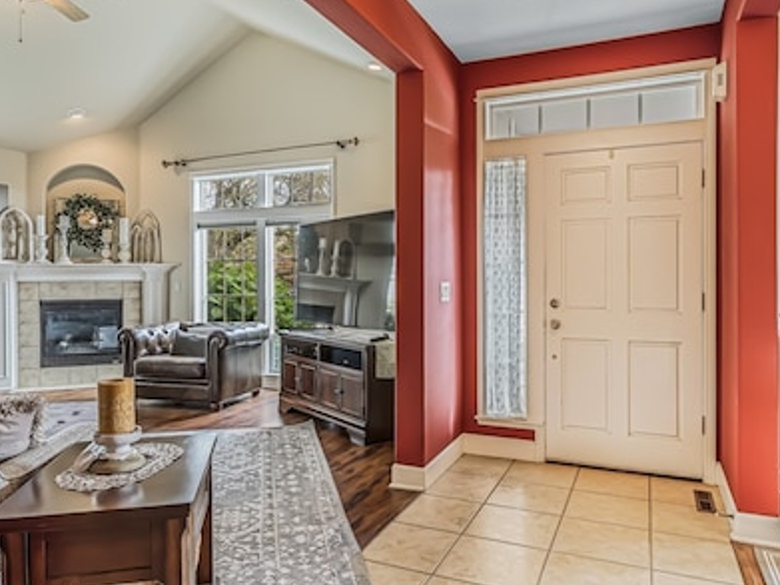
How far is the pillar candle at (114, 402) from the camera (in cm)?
172.8
